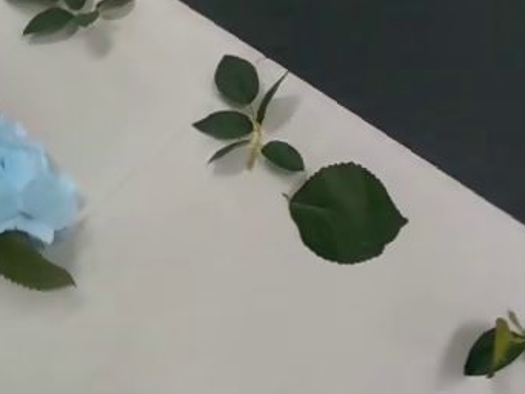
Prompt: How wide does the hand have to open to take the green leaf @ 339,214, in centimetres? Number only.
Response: 9.2

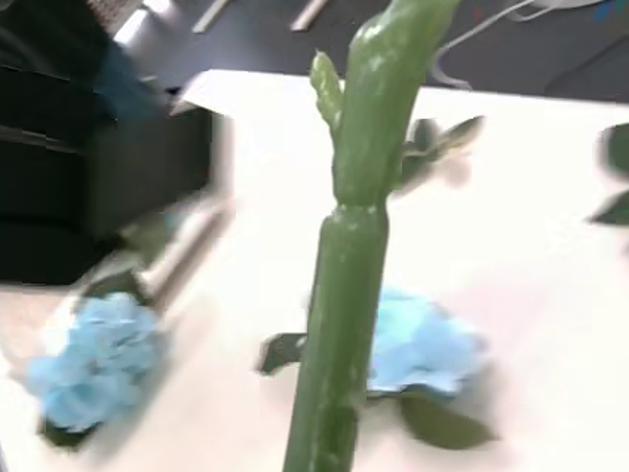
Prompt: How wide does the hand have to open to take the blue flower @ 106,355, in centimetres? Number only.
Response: 11.5

